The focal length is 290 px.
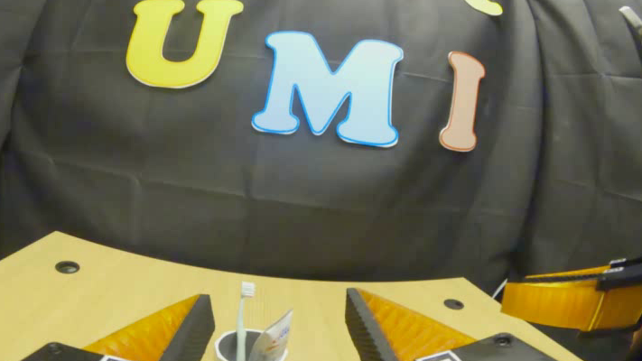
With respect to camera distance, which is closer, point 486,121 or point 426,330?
point 426,330

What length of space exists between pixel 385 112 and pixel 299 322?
2.253ft

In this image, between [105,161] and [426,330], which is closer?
[426,330]

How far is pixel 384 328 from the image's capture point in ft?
0.351

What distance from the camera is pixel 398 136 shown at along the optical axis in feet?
2.779

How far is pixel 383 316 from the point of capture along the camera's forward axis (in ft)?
0.385

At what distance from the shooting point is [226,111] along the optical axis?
74.8 cm

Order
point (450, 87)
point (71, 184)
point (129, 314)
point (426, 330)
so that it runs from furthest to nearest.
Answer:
point (450, 87)
point (71, 184)
point (129, 314)
point (426, 330)

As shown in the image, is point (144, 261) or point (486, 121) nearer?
point (144, 261)

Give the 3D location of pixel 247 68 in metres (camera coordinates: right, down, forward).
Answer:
(-0.201, -0.364, 0.746)

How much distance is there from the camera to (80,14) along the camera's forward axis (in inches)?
22.91

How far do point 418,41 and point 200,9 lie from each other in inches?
28.18

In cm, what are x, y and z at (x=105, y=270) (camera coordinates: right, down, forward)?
(-53.5, 27.4, 55.1)

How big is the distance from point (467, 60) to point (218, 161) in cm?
92.1

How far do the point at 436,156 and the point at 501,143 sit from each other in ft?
1.095

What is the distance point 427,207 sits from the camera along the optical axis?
0.897 m

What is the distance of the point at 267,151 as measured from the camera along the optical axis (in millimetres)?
784

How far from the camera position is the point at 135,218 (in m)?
0.723

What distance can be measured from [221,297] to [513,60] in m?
1.425

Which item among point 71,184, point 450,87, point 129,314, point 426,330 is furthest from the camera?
point 450,87

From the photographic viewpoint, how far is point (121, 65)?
2.159 feet

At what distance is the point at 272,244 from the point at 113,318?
1.648 feet

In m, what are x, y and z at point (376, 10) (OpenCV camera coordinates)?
(0.210, -0.644, 0.810)
